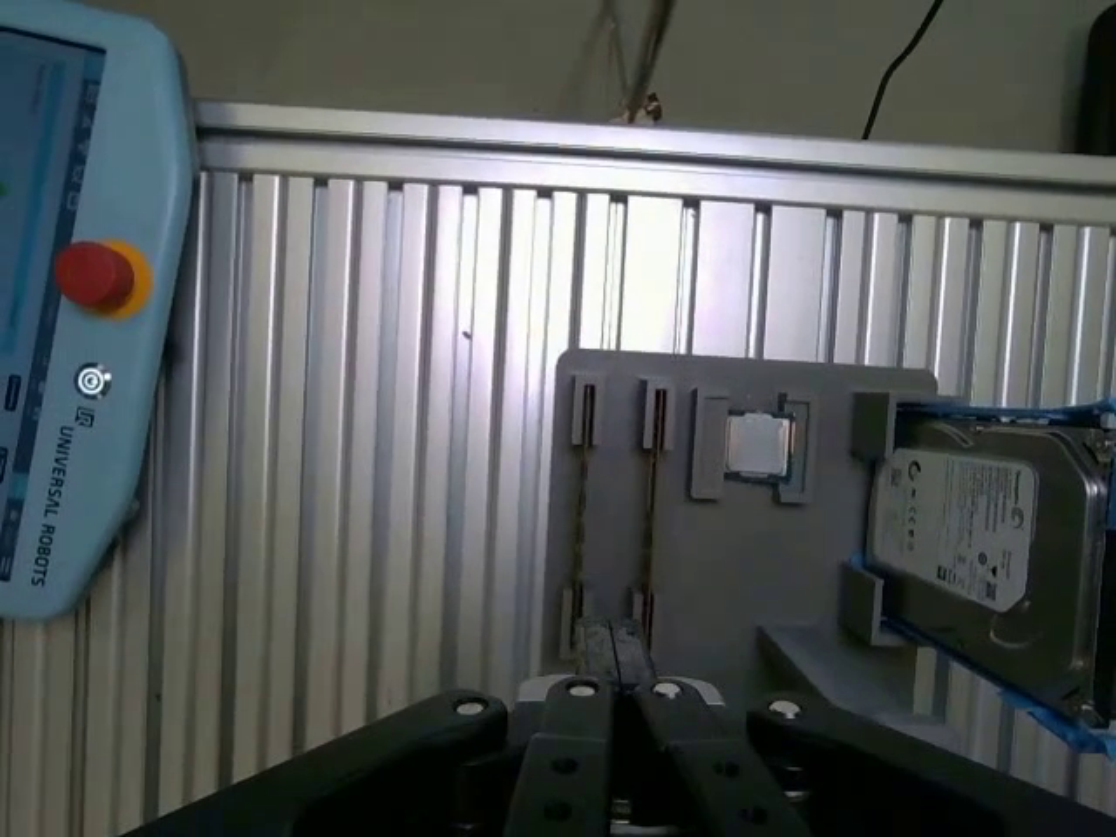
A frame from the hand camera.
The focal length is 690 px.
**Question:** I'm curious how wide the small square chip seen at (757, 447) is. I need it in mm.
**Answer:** Around 33mm, I'd say.

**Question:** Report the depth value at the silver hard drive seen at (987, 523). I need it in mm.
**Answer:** About 275mm.

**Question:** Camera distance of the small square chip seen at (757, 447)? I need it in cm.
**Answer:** Depth: 35.9cm.

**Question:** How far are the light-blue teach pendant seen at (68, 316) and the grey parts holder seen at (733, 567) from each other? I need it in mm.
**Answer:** They're about 354mm apart.

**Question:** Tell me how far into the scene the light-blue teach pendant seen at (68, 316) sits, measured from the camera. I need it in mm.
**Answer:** Roughly 325mm.

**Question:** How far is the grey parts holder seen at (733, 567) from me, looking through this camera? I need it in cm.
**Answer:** Maybe 36.9cm.

